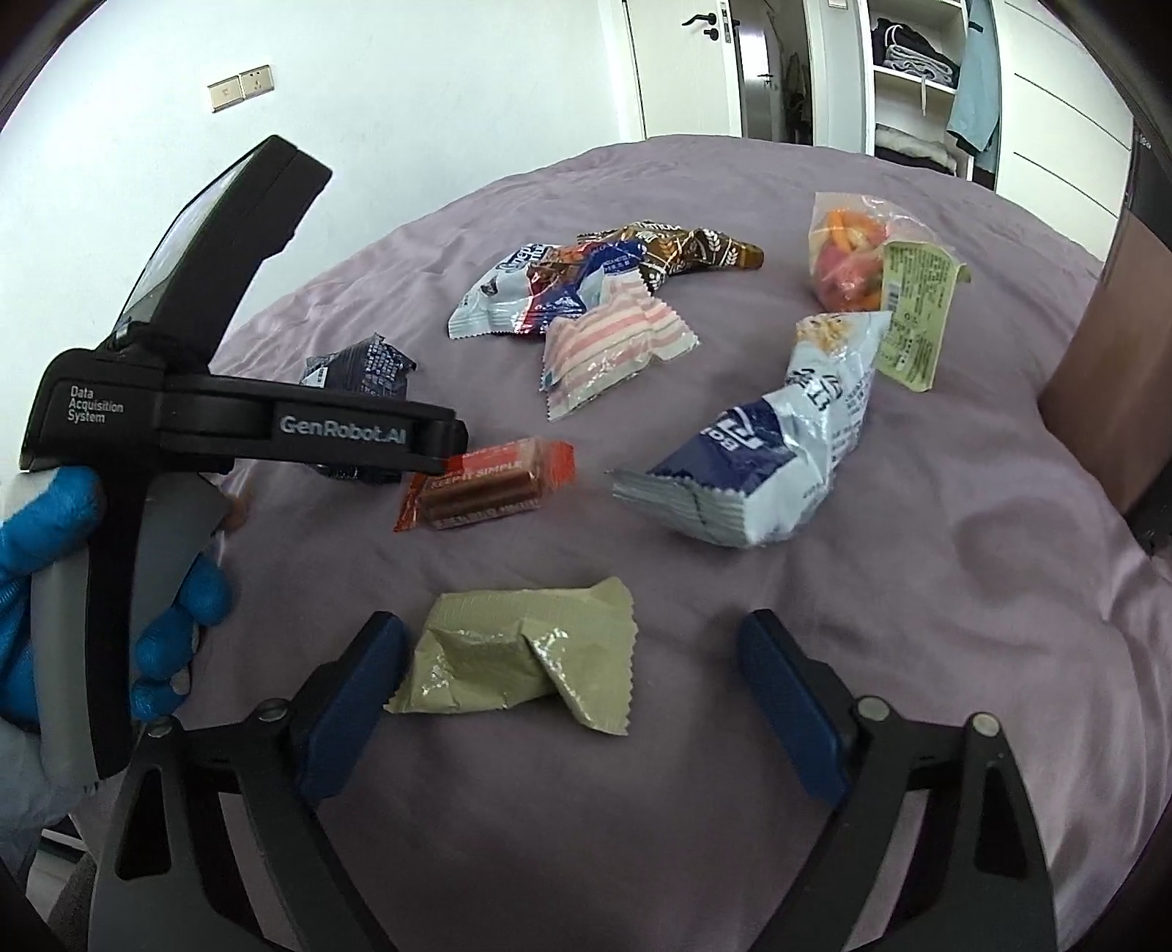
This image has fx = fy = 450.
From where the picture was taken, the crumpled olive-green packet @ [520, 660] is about 9.3 centimetres away.
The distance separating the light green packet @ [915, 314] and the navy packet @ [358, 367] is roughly 23.7 centimetres.
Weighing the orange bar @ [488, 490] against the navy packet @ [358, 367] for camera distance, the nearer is the orange bar.
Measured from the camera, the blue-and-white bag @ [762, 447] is 10.9 centimetres away.
